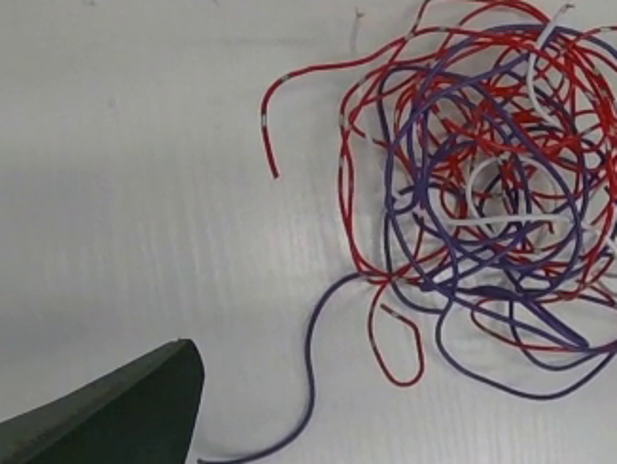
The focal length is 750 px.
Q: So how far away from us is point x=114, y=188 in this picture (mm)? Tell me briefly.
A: Point x=114, y=188 sits about 259 millimetres away.
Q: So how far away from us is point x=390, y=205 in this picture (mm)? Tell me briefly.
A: Point x=390, y=205 sits about 264 millimetres away.
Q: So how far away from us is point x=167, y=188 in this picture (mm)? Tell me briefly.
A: Point x=167, y=188 sits about 261 millimetres away.
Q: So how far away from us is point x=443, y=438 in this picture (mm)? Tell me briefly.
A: Point x=443, y=438 sits about 269 millimetres away.
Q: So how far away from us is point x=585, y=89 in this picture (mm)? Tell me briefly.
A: Point x=585, y=89 sits about 259 millimetres away.
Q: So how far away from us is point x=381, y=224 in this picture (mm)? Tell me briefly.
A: Point x=381, y=224 sits about 268 millimetres away.
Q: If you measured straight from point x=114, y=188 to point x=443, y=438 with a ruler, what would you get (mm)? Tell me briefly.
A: 146 millimetres
